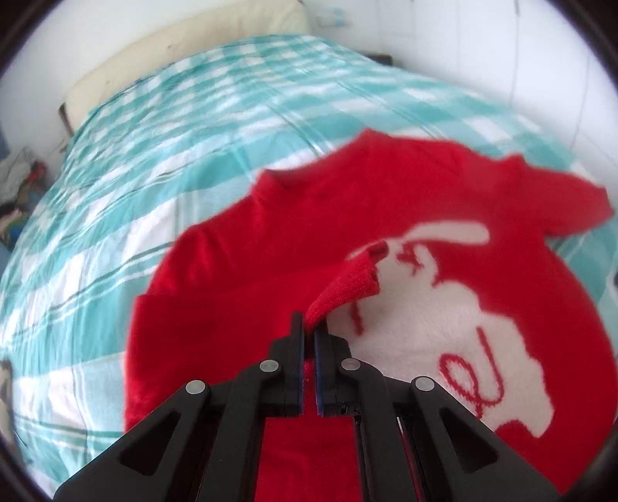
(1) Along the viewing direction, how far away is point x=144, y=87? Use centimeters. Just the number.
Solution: 76.2
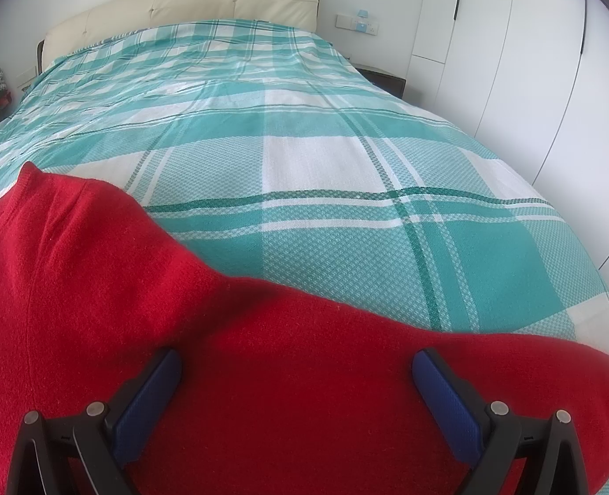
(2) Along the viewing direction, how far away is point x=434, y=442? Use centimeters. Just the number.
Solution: 6.6
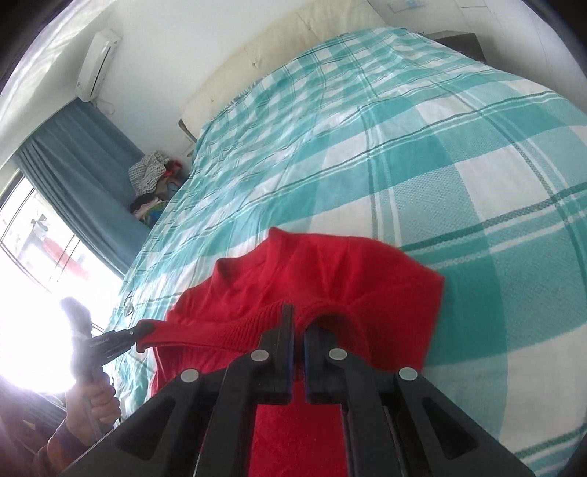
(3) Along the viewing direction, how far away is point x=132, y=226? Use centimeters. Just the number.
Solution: 167.0
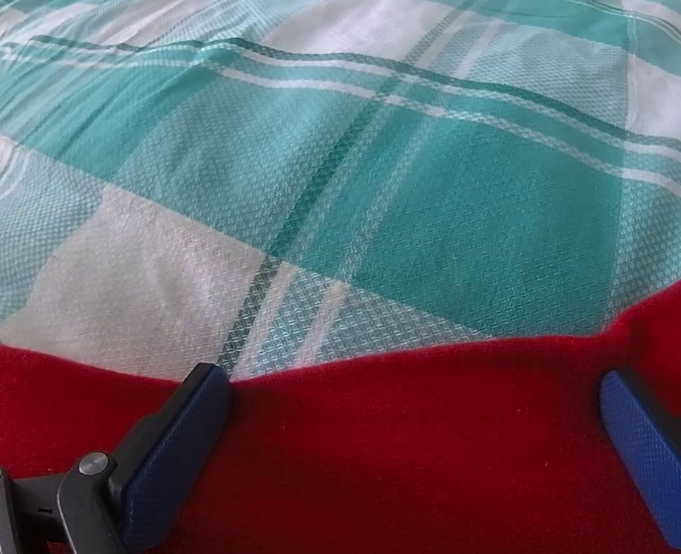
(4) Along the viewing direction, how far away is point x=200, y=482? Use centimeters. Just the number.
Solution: 8.4
